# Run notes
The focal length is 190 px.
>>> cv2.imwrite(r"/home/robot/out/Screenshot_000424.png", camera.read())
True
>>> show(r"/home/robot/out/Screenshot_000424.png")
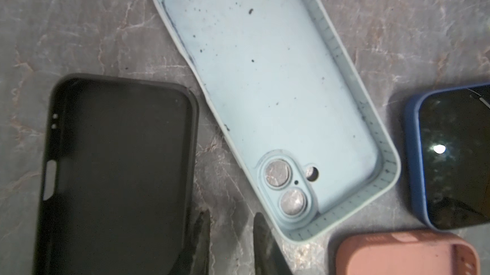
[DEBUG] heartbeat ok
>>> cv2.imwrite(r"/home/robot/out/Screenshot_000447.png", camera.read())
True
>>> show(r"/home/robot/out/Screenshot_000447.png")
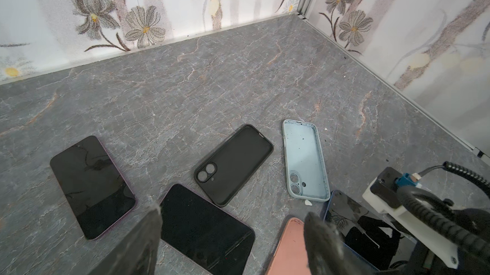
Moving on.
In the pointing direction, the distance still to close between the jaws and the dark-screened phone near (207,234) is 10.6 centimeters.
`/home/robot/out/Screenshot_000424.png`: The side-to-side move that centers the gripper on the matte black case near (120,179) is 6.1 centimeters to the left.
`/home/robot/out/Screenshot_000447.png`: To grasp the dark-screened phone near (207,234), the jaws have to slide left.
